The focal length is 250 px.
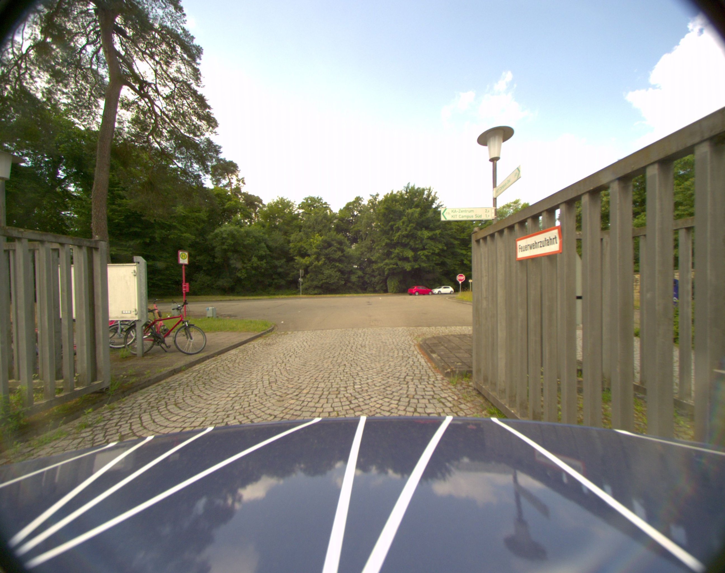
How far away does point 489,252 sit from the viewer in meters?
2.98

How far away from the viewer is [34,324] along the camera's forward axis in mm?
2956

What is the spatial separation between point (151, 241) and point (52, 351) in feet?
112

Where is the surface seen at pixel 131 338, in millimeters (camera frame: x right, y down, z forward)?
(-4995, 1043, 5466)

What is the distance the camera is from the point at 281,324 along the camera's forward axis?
12.2 meters

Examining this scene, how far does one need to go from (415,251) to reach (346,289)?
13.9m

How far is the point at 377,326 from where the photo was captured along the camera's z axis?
1069cm

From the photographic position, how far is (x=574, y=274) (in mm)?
1808

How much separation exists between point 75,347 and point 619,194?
573 cm

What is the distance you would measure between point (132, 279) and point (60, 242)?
34.1 metres

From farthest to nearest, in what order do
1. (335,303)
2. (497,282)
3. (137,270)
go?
(335,303)
(137,270)
(497,282)

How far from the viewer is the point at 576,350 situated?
177 centimetres

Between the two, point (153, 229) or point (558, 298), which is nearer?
point (558, 298)

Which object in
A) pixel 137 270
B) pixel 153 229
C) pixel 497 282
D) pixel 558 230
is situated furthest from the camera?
pixel 153 229

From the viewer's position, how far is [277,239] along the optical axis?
44949 millimetres

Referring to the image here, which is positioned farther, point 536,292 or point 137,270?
point 137,270

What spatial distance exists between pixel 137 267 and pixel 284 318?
9.26 metres

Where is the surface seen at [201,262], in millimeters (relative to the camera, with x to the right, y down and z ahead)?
(-23718, -4001, 37220)

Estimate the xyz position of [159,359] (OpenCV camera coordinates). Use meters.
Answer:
(-4.80, 1.64, 5.99)

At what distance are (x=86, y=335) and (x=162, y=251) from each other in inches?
1399

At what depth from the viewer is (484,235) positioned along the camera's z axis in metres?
46.7

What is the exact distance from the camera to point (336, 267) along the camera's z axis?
45.0m
